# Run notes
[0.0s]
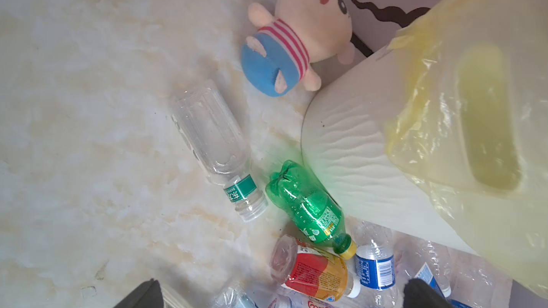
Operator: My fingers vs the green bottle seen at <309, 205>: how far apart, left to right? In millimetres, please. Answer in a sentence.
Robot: The TCP must translate sideways to align with the green bottle seen at <309, 205>, by 41mm to the right.
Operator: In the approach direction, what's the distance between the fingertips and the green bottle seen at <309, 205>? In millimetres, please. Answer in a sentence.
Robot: The forward offset of the green bottle seen at <309, 205> from the gripper's fingertips along the gripper's axis is 208mm.
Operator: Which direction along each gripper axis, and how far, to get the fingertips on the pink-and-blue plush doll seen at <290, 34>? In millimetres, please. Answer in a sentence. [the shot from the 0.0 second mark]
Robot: For the jaws to reach the pink-and-blue plush doll seen at <290, 34>, they need to travel 17mm to the right, 63mm up and 295mm forward.
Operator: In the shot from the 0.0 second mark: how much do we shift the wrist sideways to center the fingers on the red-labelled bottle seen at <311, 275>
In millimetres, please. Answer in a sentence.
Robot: The lateral shift required before the jaws line up with the red-labelled bottle seen at <311, 275> is 42mm to the right.
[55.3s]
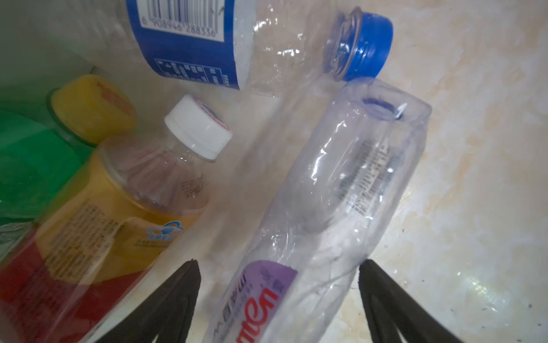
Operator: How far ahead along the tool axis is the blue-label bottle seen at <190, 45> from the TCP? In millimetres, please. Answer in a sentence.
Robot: Measured along the approach axis, the fingertips are short of the blue-label bottle seen at <190, 45> by 30mm.
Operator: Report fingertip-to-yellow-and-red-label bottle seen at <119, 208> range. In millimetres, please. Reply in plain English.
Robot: Straight-line range from the fingertips to the yellow-and-red-label bottle seen at <119, 208>: 74mm.
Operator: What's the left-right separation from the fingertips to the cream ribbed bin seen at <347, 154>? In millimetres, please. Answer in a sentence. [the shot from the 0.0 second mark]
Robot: The lateral shift required before the jaws line up with the cream ribbed bin seen at <347, 154> is 80mm to the right.
